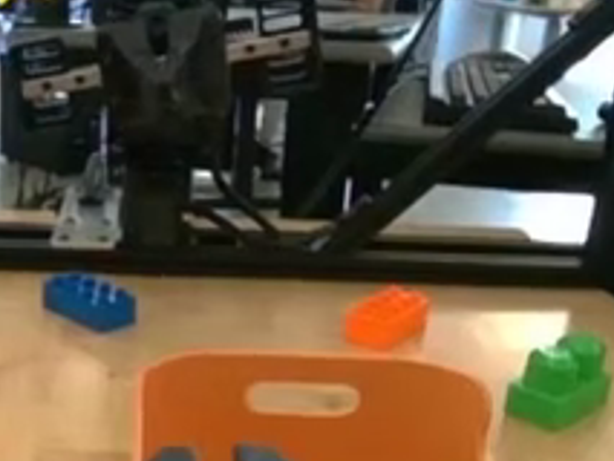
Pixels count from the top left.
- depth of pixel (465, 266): 77.8 centimetres.
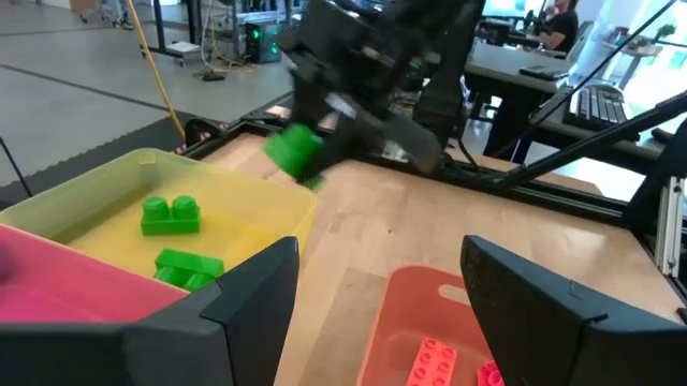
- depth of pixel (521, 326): 7.5 centimetres.
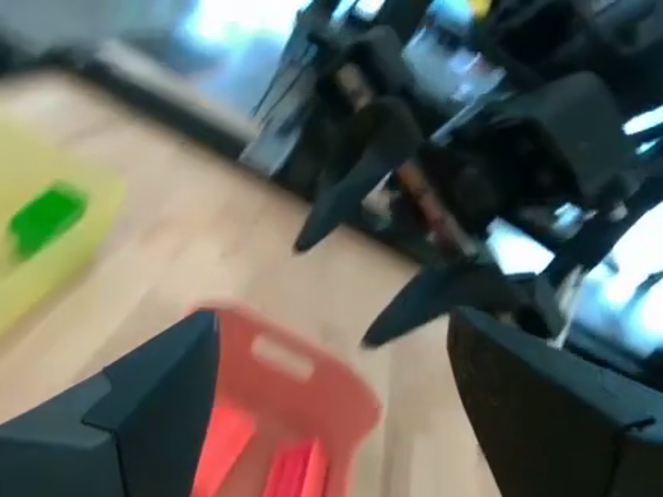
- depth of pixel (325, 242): 61.3 centimetres.
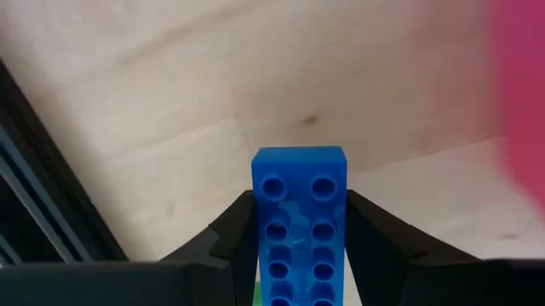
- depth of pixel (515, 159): 12.5 centimetres.
